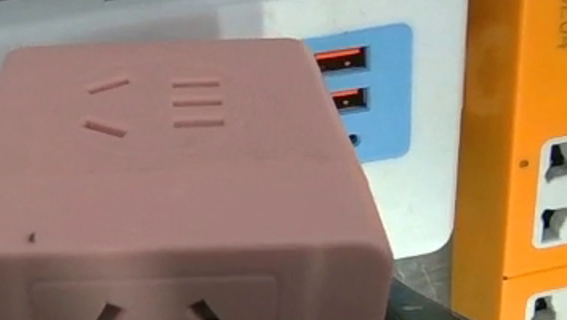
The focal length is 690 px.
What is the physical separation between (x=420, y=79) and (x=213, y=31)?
50mm

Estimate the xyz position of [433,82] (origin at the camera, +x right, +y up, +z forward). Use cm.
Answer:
(3.4, 1.8, 16.8)

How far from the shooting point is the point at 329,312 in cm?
9.2

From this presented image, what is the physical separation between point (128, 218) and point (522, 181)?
0.13 metres

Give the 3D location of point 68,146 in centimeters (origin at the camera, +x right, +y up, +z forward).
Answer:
(-3.2, 0.2, 9.9)

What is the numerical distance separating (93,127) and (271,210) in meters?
0.03

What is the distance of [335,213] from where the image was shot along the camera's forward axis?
91mm

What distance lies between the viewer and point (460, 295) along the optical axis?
0.756 feet

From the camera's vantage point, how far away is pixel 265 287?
0.09 meters

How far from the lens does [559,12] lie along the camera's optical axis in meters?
0.17

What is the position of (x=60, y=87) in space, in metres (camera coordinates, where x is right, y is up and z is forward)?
(-0.037, 0.012, 0.111)

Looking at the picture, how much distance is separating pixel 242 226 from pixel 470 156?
0.12 meters

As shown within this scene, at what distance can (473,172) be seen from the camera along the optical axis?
0.20 metres

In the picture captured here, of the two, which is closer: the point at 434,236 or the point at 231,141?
the point at 231,141

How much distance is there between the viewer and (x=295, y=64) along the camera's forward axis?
0.12 meters

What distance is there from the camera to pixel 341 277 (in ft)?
0.29

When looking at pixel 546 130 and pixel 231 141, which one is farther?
pixel 546 130

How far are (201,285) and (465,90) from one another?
125 mm

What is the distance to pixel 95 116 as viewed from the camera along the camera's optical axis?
0.11m
